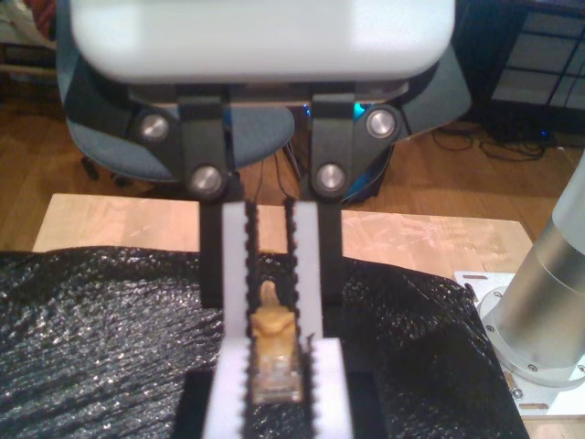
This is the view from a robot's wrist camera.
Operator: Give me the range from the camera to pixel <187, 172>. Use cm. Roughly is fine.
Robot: 14
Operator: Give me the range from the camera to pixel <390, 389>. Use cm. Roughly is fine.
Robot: 45
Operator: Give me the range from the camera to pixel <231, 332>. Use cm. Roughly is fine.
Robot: 14
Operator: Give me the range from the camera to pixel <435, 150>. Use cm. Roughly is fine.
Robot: 245
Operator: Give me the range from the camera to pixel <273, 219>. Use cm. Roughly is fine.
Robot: 72
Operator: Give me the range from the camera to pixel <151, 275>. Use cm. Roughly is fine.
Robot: 50
